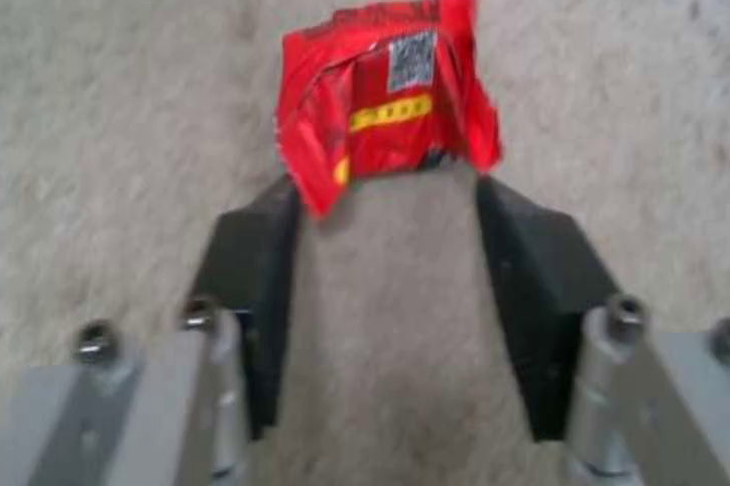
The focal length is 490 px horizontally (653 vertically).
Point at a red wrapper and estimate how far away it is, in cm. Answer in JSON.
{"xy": [383, 92], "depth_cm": 12.4}
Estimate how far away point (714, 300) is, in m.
0.150
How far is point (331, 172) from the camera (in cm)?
11.9
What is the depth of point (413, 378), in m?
0.129
